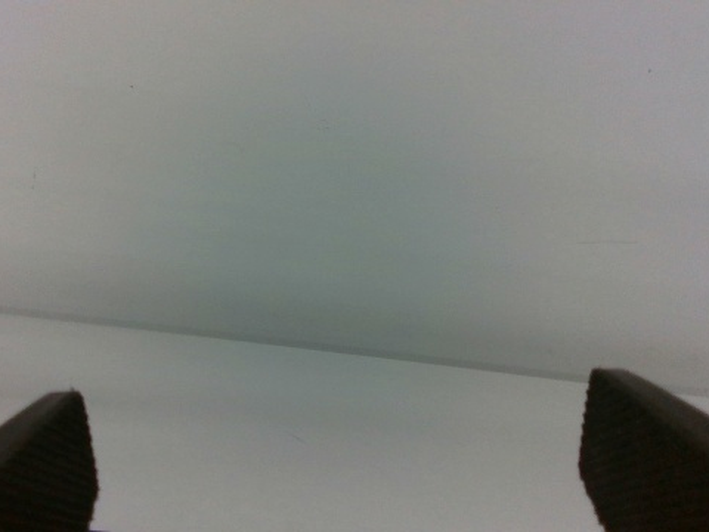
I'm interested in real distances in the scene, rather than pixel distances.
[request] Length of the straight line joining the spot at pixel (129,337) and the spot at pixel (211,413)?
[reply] 13.9 centimeters
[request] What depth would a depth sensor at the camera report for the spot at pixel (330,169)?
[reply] 60.1 centimeters
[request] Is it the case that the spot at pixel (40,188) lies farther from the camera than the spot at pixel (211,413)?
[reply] Yes
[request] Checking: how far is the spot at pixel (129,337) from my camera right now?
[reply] 58.4 centimeters
